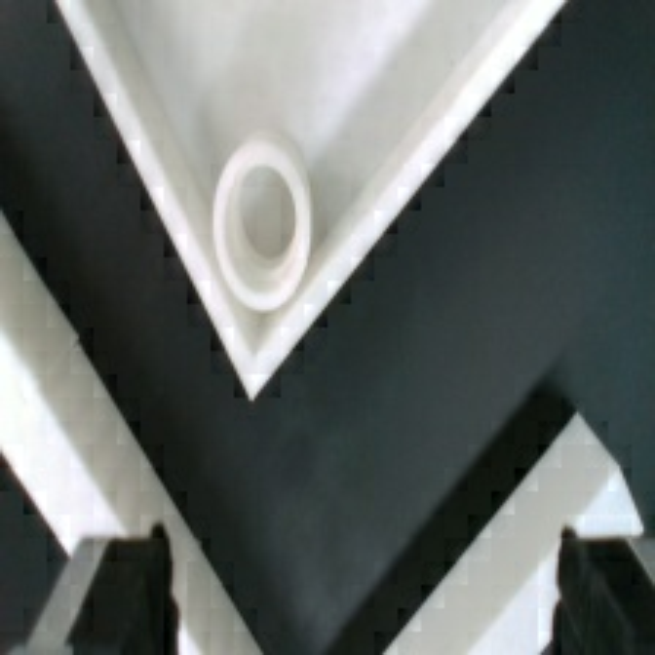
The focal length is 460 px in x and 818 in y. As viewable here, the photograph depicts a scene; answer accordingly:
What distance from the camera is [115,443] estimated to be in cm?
18.5

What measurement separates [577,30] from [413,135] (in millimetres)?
71

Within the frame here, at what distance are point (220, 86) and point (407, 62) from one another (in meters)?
0.069

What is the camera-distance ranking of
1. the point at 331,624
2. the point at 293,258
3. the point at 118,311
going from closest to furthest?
1. the point at 293,258
2. the point at 118,311
3. the point at 331,624

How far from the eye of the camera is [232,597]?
0.689ft

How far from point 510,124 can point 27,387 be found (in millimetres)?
187

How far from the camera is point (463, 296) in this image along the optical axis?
0.627 ft

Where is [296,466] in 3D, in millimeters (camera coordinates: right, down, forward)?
(-15, 35, 201)

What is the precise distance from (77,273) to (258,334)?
78 mm

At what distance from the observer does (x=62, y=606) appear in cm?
7.0

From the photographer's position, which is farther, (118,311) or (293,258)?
(118,311)

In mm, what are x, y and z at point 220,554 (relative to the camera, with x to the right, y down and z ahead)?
(-50, 58, 206)

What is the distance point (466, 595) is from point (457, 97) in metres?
0.116

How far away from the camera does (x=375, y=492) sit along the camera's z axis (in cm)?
20.4

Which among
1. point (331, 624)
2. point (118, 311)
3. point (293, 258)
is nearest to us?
point (293, 258)

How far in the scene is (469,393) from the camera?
0.651 ft

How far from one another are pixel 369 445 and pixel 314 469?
0.025 metres

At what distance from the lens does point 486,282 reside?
0.625 ft

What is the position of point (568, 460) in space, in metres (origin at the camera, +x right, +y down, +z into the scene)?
(0.099, 0.033, 0.194)

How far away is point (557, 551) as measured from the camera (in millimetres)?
182

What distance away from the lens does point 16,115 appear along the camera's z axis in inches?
6.82

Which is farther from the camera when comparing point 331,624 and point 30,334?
point 331,624

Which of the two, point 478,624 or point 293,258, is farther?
point 478,624
